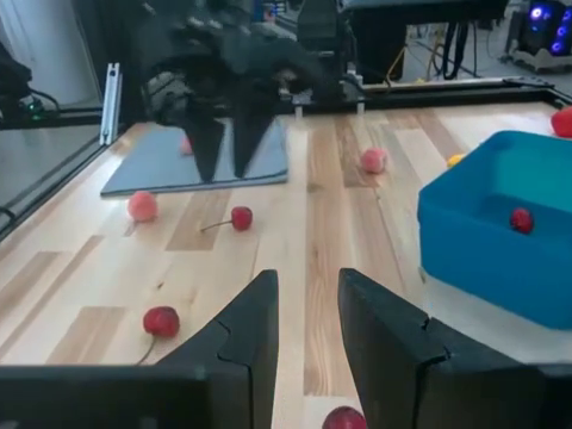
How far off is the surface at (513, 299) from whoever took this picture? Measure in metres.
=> ~0.269 m
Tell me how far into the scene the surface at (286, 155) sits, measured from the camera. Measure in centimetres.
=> ~52.8 cm
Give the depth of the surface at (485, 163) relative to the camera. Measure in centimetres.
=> ~38.0 cm
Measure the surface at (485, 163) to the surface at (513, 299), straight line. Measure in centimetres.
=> ~15.9 cm
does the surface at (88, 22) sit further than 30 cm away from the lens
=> yes
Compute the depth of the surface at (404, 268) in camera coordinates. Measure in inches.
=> ~12.7 in
